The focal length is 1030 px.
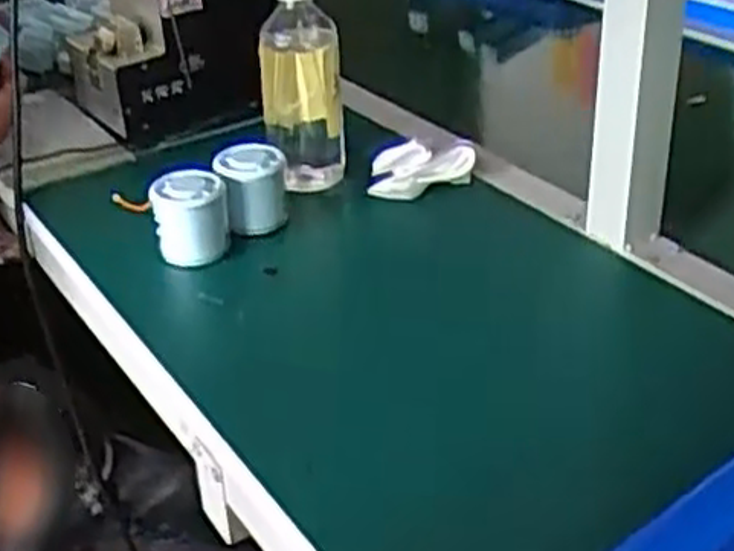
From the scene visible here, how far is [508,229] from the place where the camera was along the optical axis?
2.713 feet

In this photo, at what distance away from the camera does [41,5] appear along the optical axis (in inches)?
50.96

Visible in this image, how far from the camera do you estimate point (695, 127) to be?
108.6cm

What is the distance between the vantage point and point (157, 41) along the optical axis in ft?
3.293

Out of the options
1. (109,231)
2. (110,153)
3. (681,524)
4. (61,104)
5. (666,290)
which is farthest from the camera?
(61,104)

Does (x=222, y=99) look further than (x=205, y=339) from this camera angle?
Yes

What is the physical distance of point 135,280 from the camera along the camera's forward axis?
0.813 m

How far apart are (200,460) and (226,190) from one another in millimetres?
238

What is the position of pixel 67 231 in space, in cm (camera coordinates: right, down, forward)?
(-24.7, -3.6, 84.4)

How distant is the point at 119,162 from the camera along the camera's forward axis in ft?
3.137

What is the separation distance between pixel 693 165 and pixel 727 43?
13.3cm

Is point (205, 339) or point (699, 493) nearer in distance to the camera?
point (699, 493)

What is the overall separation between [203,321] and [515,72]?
0.724 meters

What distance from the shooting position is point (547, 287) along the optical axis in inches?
31.26

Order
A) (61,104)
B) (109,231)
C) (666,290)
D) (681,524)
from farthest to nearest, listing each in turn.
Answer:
(61,104)
(109,231)
(666,290)
(681,524)

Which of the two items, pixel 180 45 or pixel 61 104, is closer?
pixel 180 45

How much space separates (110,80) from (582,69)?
587mm

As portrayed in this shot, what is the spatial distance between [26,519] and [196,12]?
0.512 m

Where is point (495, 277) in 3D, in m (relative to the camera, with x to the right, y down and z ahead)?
(0.100, 0.001, 0.816)

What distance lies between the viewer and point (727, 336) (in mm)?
707

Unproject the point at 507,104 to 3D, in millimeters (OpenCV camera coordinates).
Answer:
(176, -215, 1305)

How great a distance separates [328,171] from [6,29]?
0.362 m

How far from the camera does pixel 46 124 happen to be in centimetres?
112.3
